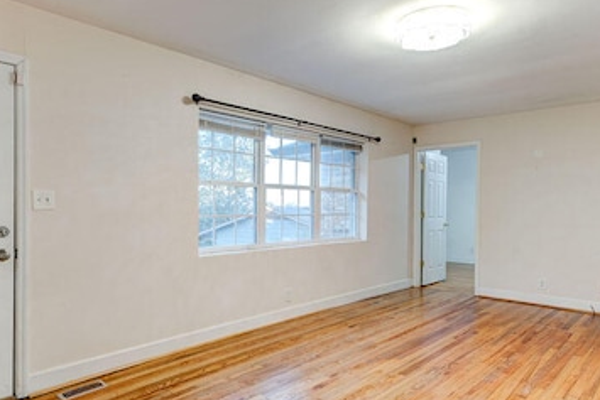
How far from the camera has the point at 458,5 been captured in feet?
8.79

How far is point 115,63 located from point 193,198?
1178 millimetres

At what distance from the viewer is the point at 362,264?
17.8ft

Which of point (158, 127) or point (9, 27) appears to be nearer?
point (9, 27)

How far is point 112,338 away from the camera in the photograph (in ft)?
9.60

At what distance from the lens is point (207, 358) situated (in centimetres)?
321

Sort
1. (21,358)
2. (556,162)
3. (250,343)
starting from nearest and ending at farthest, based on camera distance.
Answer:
(21,358) < (250,343) < (556,162)

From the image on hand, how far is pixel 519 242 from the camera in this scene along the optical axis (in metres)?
5.59

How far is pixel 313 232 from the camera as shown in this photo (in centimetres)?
483

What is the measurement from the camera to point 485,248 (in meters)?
5.81

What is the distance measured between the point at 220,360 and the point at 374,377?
1.14 metres

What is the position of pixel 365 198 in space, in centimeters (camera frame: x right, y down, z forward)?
(80, -1, 548)

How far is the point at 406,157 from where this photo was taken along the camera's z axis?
6.28 metres

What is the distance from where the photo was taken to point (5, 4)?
247cm

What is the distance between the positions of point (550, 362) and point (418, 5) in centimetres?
280

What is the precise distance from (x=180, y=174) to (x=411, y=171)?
12.9 feet

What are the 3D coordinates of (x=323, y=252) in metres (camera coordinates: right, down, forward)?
(0.24, 0.60, 4.84)

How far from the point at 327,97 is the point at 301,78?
0.75 meters

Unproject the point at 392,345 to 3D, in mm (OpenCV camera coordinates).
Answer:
(769, 1242, 3668)

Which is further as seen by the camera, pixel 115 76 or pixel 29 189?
pixel 115 76

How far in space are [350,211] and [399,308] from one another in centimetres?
129

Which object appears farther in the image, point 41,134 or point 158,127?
point 158,127

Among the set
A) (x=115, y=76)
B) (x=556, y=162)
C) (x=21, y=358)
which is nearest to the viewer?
(x=21, y=358)
